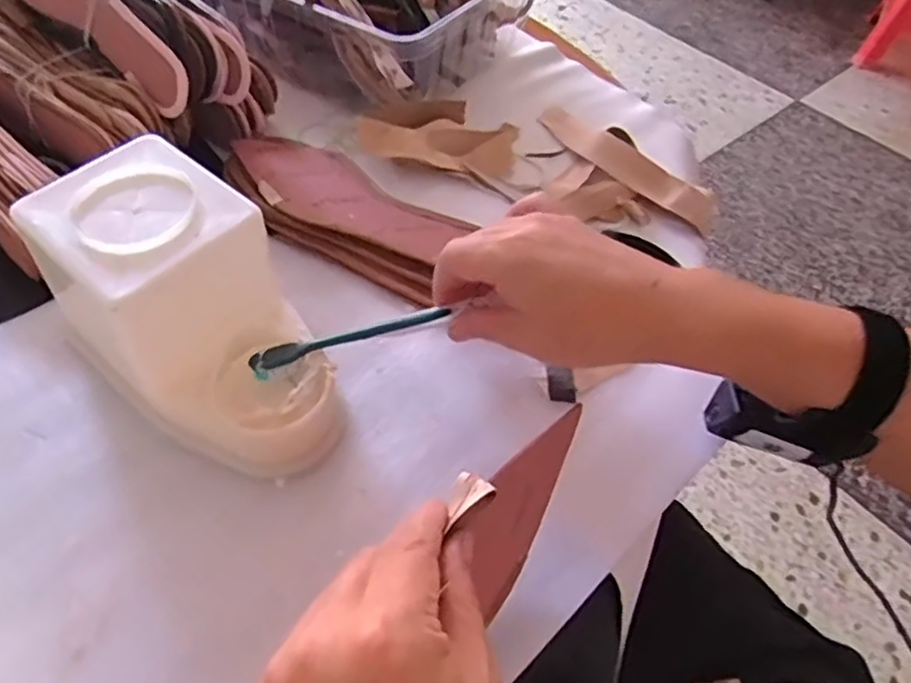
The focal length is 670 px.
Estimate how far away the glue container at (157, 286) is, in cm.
40.0
